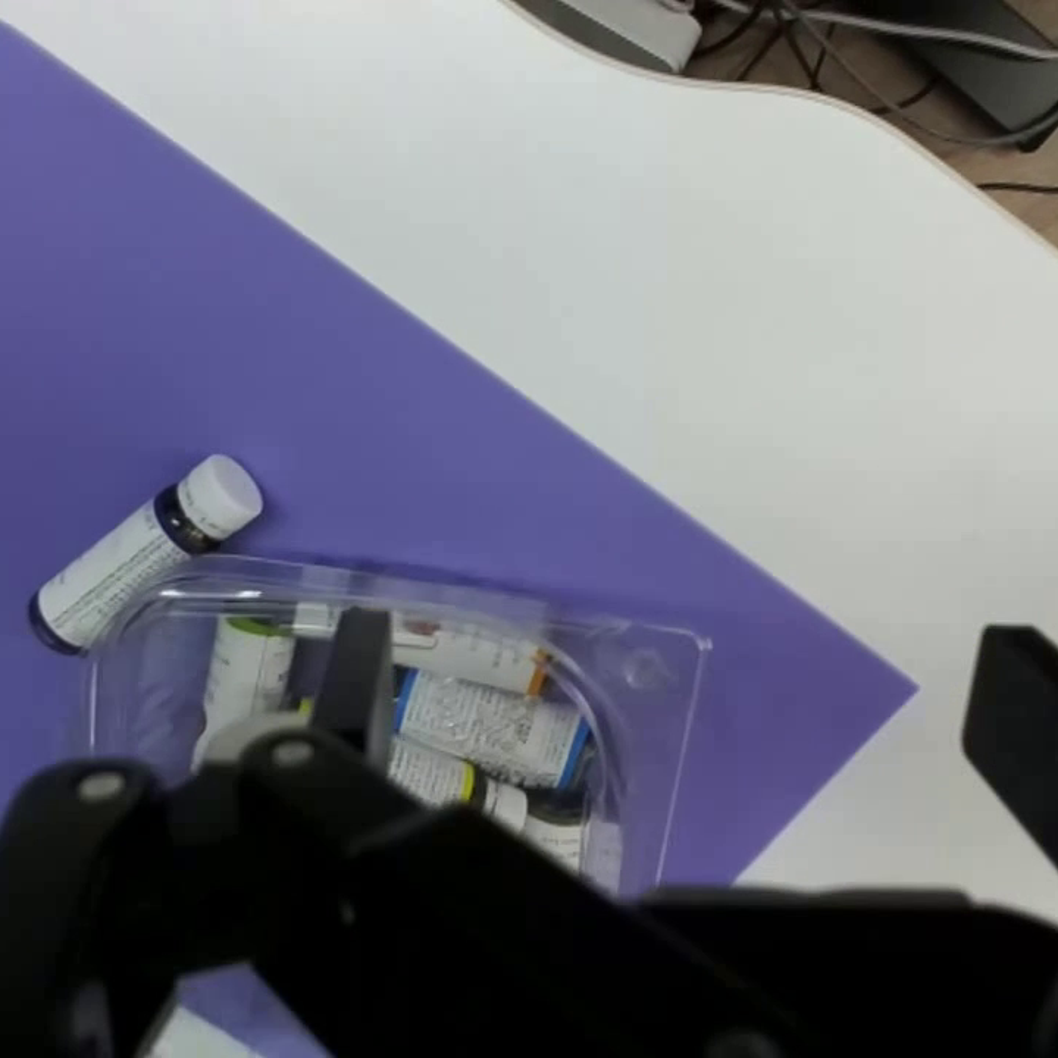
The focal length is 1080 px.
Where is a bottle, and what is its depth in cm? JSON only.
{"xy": [207, 504], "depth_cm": 30.7}
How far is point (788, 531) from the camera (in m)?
0.316
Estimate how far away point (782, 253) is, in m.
0.291
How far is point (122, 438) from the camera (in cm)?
32.8
